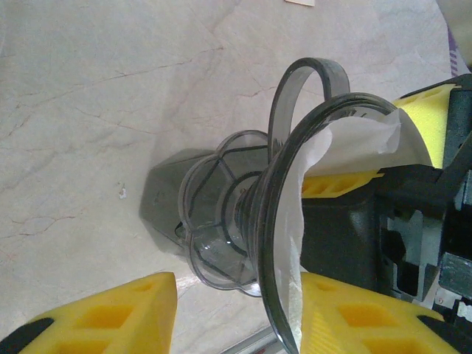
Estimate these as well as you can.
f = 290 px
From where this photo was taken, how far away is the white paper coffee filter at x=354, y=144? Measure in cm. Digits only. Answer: 10.9
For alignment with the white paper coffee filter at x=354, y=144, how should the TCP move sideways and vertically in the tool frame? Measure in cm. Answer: right 4.6, up 3.6
